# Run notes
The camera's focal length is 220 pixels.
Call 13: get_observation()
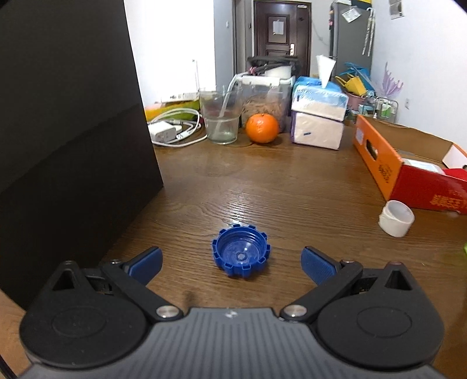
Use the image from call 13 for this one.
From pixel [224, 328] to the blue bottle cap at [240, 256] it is 150 mm.
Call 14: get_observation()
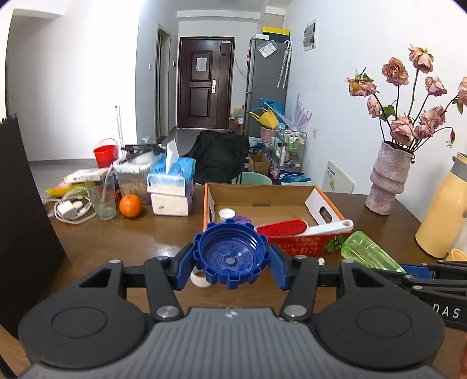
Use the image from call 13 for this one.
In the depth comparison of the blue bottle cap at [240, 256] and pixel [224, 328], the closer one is pixel [224, 328].
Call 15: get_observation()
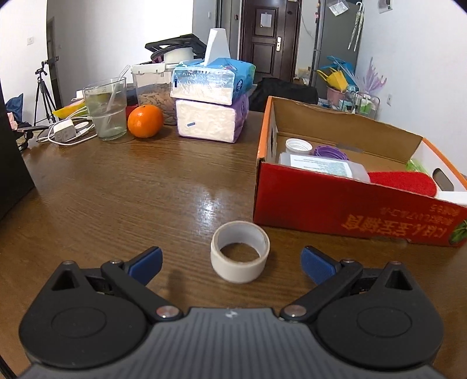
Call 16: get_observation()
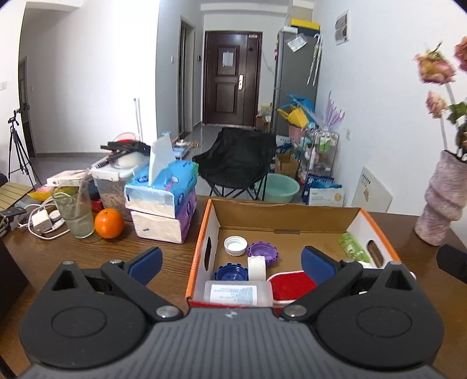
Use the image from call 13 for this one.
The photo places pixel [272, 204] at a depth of 274 mm.
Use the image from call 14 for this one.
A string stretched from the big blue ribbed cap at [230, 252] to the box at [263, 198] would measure 489 mm.
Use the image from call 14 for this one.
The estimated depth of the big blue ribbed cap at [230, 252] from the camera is 151 mm.
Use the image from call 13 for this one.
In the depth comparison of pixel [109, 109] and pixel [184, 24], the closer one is pixel [109, 109].
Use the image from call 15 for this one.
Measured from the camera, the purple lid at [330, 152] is 294 mm away.
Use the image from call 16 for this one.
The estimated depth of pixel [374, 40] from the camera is 980 mm.
